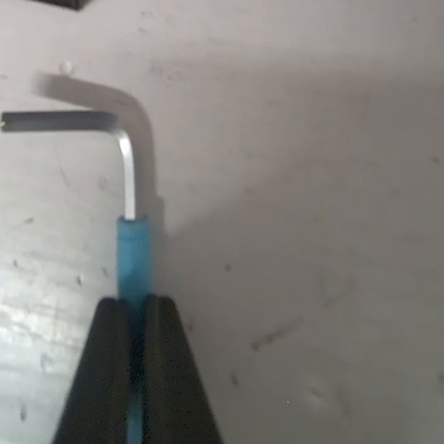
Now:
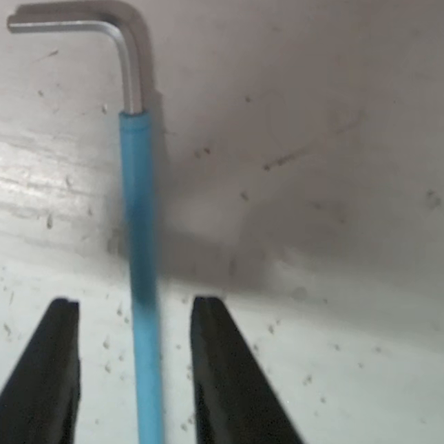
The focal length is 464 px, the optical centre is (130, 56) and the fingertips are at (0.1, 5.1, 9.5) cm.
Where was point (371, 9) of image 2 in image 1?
[344, 169]
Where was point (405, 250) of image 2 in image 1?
out of view
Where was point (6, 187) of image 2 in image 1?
out of view
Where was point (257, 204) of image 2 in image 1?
[249, 391]
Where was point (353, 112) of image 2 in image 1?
[341, 281]
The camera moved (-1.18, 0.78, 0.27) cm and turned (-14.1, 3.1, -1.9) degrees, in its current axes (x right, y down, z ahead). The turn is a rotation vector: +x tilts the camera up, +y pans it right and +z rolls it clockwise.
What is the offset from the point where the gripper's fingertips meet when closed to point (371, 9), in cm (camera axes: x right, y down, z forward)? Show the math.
In image 1: (344, 169)
Lens distortion: small
With the camera's turn undone = (344, 169) rotated by (14.1, -3.1, 1.9) degrees = (307, 58)
Shift in x = 307 − 371 = -64 px
Pixels from centre = 307 − 130 = 177 px
Depth = (focal length × move right − pixels from centre × move ahead) ÷ shift = (464 × (-1.18) − 177 × 0.27) ÷ (-64) = (-547.52 − 47.79) ÷ (-64) = -595.31 ÷ (-64) = 9.3 cm
Right of the camera = (x − centre x) × depth ÷ focal length = (371 − 130) × 9.3 ÷ 464 = 4.8 cm
Down from the camera = (y − centre y) × depth ÷ focal length = (9 − 56) × 9.3 ÷ 464 = -0.9 cm
Offset = (right, down, depth) − fingertips = (4.8, -0.9, 9.3) − (0.1, 5.1, 9.5) = (4.7, -6.0, -0.2) cm
Would closing now pinch that exact spot? no
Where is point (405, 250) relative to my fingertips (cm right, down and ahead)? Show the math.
In image 1: out of view, so can't triangulate
Depth ≈ 10.3 cm
Right of the camera ≈ 6.1 cm
Down from the camera ≈ 4.0 cm
Offset = (right, down, depth) − fingertips = (6.1, 4.0, 10.3) − (0.1, 5.1, 9.5) = (6.0, -1.1, 0.8) cm
Would closing now pinch that exact spot? no
